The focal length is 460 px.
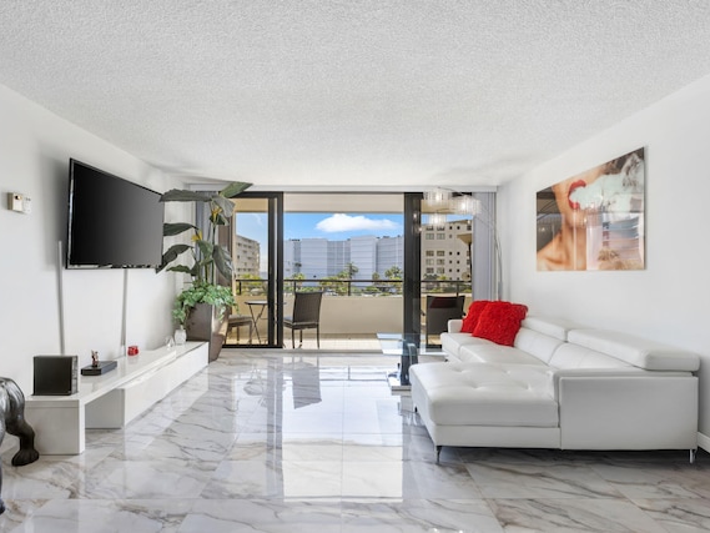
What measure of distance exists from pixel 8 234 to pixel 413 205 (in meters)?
4.55

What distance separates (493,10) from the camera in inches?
80.2

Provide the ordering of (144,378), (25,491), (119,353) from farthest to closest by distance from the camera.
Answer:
(119,353), (144,378), (25,491)

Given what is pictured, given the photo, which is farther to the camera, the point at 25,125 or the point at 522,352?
the point at 522,352

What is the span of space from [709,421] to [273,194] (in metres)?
5.06

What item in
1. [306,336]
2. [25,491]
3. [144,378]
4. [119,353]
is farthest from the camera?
[306,336]

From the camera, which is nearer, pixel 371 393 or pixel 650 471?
pixel 650 471

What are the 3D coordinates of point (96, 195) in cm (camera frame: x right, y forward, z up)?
(-207, 364, 57)

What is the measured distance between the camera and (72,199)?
337cm

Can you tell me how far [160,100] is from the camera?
3081mm

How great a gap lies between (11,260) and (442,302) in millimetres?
4379

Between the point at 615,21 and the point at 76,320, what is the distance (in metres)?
4.03

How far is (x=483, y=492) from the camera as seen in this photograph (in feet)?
7.70

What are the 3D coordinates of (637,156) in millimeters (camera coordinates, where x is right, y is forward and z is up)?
(2024, 3384, 789)

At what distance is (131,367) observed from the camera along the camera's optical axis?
12.1 feet

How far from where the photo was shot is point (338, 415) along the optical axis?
3.56m

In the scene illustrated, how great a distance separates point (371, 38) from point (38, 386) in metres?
2.80

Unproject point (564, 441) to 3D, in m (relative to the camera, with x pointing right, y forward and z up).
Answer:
(1.19, 2.67, -0.99)

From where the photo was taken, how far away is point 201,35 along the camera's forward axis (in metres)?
2.23

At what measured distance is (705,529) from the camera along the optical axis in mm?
2031

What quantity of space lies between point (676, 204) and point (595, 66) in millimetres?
1089

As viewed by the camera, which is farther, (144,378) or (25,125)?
(144,378)

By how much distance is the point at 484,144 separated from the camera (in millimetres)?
4196
